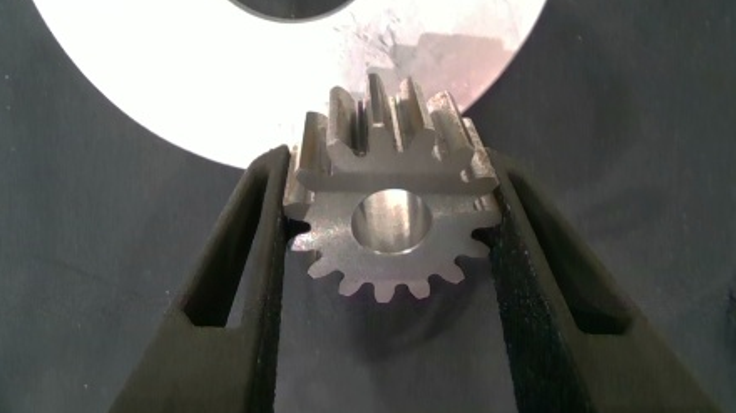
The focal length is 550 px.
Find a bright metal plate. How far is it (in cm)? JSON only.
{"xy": [138, 34], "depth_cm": 14.8}
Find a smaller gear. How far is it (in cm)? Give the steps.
Pixel: (390, 209)
Edges: (290, 170), (498, 212)
Span in the image = sqrt((498 - 290)^2 + (212 - 170)^2) = 212 px
Physical span: about 4.0 cm
Depth = focal length * physical span / span in the image = 550 * 4.0 / 212 = 10.4 cm
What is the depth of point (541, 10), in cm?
15.0
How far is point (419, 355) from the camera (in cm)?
21.0
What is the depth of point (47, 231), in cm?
18.0
